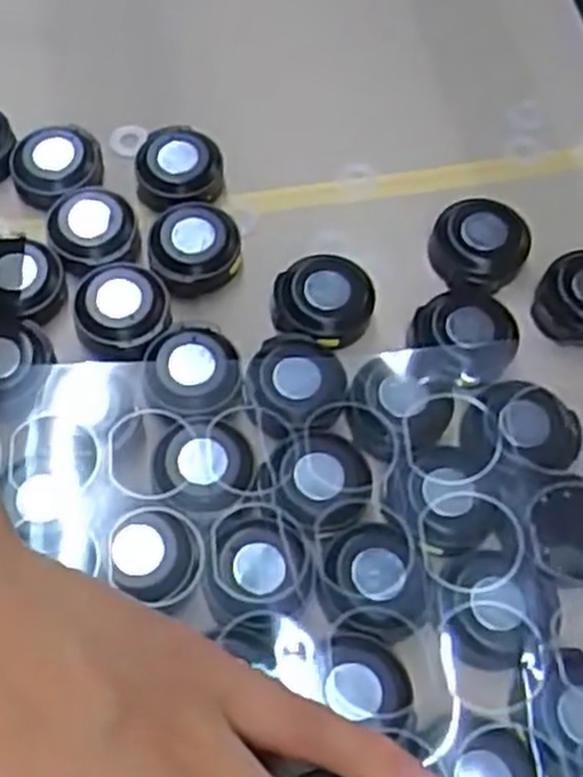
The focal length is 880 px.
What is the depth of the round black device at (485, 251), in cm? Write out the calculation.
Endpoints: (427, 245), (531, 245)
Actual size: about 3.3 cm
Size in the image = 531 - 427 = 104 px
Distance from the camera = focal length * actual size / size in the image = 880 * 3.3 / 104 = 27.9 cm
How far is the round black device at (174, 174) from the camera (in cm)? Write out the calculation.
Endpoints: (134, 168), (224, 168)
Actual size: about 3.0 cm
Size in the image = 224 - 134 = 90 px
Distance from the camera = focal length * actual size / size in the image = 880 * 3.0 / 90 = 29.3 cm
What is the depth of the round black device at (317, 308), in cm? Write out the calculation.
Endpoints: (271, 302), (375, 302)
Actual size: about 3.2 cm
Size in the image = 375 - 271 = 104 px
Distance from the camera = focal length * actual size / size in the image = 880 * 3.2 / 104 = 27.1 cm
